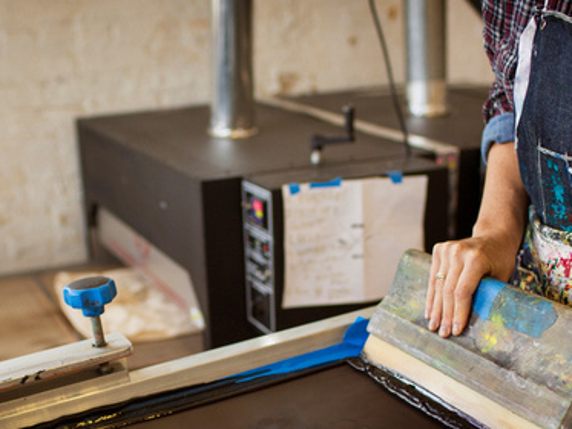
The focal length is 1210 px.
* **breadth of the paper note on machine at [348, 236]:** 0.8 ft
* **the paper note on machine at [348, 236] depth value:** 7.3 ft
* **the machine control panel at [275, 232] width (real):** 1.3 ft
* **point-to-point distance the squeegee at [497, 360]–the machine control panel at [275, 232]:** 2.4 ft
